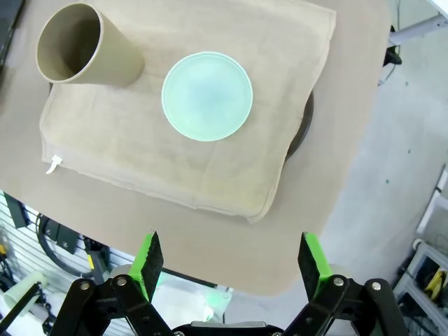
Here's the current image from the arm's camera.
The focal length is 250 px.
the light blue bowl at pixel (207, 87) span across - 11.4cm
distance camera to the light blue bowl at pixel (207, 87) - 33.6cm
